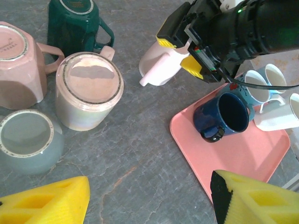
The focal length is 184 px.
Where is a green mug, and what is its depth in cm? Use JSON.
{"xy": [77, 26], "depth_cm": 26.6}
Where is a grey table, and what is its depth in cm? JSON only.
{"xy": [140, 159], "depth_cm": 35.0}
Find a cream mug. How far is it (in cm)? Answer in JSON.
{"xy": [89, 91], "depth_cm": 22.5}
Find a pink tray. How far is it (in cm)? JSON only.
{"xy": [242, 159], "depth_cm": 46.7}
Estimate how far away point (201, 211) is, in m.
0.372
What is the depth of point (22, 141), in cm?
19.1
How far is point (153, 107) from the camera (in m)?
0.399
